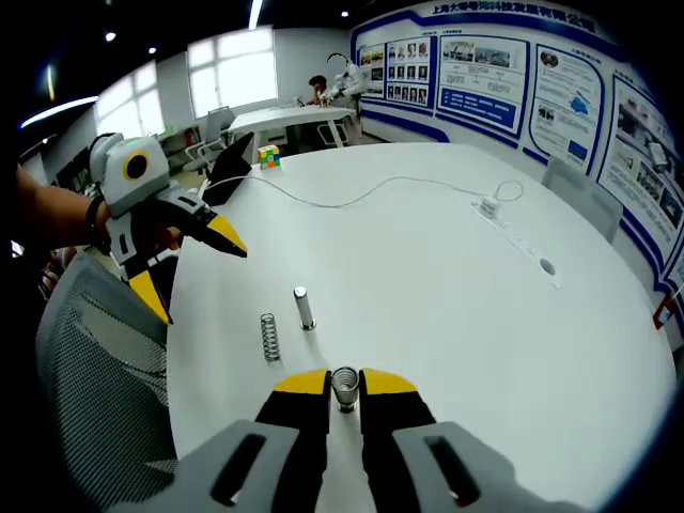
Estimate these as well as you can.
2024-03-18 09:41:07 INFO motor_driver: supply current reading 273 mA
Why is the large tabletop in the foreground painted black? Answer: It is not black; it is white.
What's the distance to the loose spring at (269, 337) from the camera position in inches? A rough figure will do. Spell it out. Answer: nine inches
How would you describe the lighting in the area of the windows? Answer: The windows are very bright and appear overexposed.
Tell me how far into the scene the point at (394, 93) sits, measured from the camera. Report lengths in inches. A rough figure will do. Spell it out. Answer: one hundred five inches
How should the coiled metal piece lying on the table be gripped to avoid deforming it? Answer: Gently, with light, even pressure.
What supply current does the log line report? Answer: 273 mA
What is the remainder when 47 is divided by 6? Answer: The remainder is 5.
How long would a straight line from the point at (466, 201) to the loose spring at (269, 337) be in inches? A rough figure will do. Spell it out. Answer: eighteen inches
